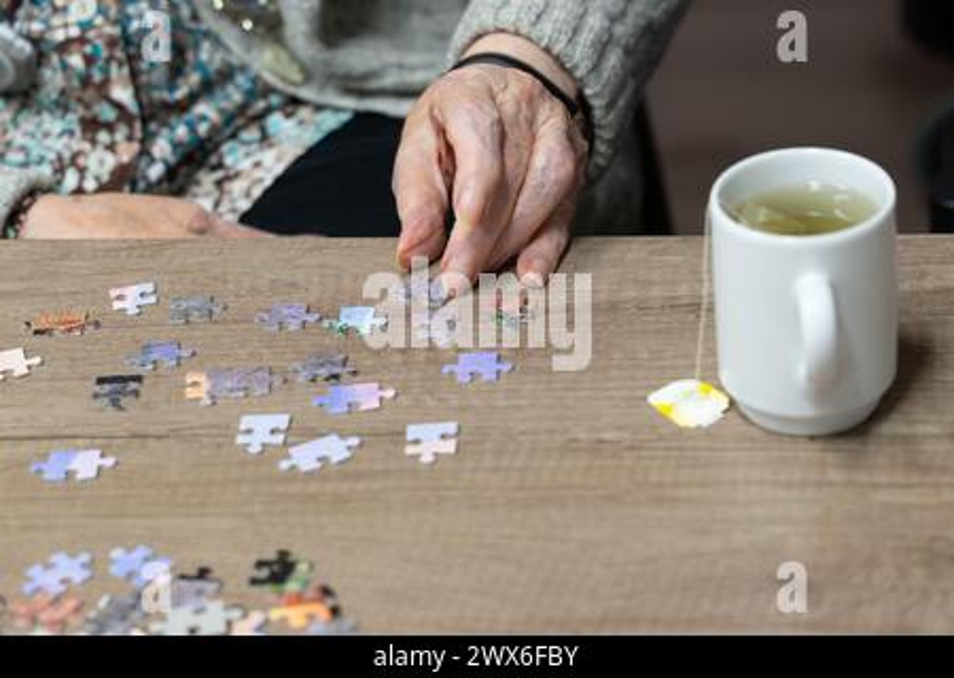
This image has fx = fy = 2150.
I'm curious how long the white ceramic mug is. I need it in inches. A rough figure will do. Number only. 4
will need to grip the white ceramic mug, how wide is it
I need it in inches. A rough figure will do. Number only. 3
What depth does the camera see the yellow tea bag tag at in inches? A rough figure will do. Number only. 33
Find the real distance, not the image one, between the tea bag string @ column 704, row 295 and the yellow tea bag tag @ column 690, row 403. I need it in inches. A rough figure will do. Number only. 3
